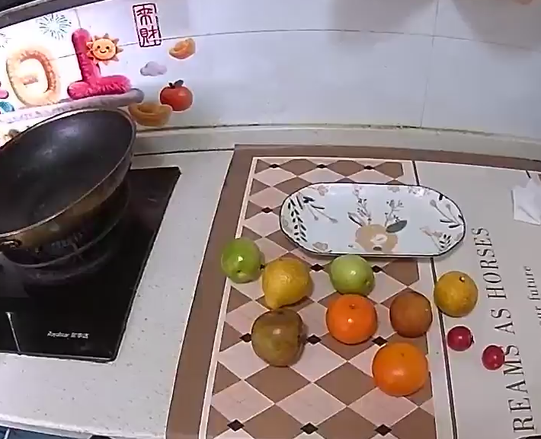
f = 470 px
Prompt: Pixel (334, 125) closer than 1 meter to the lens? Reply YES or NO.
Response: YES

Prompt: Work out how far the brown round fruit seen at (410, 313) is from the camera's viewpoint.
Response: I'd estimate 0.53 meters.

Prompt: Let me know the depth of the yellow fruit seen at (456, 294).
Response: About 0.54 meters from the camera.

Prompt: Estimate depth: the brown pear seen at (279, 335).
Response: 0.51 meters.

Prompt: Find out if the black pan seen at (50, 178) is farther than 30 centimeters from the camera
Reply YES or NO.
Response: YES

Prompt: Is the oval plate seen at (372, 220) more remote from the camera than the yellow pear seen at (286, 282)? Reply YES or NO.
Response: YES

